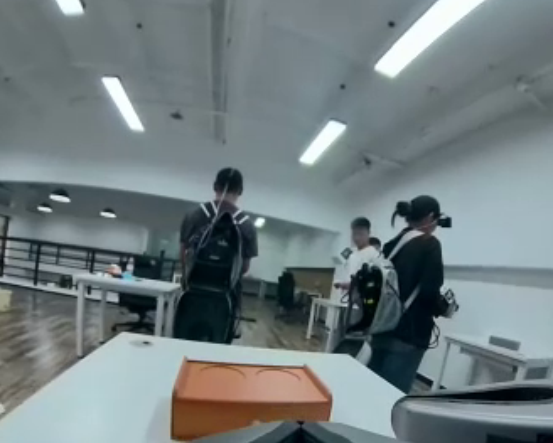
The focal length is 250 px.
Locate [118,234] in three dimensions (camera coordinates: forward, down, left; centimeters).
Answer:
(489.3, 13.1, 319.8)

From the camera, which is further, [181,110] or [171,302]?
[181,110]

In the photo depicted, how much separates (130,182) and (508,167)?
5465 mm

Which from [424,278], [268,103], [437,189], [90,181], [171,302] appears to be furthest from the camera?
[90,181]

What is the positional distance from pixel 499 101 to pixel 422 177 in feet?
4.756

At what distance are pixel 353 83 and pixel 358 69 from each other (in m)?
0.220

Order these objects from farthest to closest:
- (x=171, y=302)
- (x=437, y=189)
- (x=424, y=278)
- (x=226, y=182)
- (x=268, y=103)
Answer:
(x=268, y=103) → (x=437, y=189) → (x=171, y=302) → (x=226, y=182) → (x=424, y=278)

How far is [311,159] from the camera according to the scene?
3872 mm

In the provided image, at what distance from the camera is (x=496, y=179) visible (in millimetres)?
2212

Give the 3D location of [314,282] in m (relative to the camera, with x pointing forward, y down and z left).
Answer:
(5.464, 1.313, -0.834)

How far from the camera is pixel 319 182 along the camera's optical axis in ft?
16.842

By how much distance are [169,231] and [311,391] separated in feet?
17.315

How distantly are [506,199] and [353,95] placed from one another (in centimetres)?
212.3

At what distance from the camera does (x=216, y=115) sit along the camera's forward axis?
4146 mm

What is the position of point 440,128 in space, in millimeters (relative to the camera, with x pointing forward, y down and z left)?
(2892, -1258, -1973)

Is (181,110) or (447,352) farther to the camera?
(181,110)

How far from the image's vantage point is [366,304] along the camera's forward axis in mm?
1206

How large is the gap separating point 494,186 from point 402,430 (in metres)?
3.092

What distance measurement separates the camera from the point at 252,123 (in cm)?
428.7

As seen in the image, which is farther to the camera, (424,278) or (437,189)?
(437,189)

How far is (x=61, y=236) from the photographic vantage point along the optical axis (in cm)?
448.7

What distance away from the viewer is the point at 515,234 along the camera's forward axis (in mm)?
1871

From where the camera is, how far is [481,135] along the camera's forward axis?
2.516 meters
